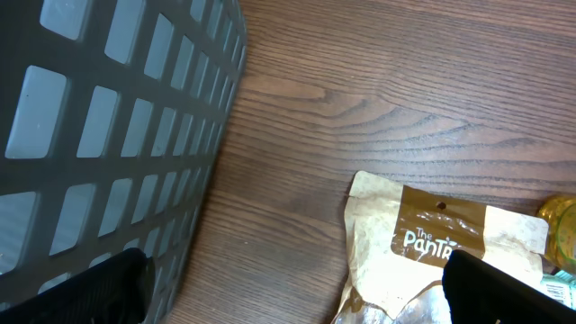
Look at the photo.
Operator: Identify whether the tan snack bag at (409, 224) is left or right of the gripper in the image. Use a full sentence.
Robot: Aligning the TCP with the tan snack bag requires a shift to the right.
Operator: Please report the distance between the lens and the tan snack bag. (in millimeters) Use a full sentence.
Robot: Seen from the camera, the tan snack bag lies at a depth of 240 mm.
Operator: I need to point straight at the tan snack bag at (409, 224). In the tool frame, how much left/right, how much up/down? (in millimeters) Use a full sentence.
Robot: Aligning the claw with the tan snack bag at (409, 224) in the end effector's frame takes 99 mm to the right and 79 mm down.
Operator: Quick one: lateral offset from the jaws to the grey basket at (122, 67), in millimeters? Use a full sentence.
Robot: Measured left/right from the fingertips, the grey basket sits 65 mm to the left.
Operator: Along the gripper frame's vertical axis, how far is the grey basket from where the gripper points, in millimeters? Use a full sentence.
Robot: The gripper's vertical error to the grey basket, expressed in its own frame, is 56 mm up.
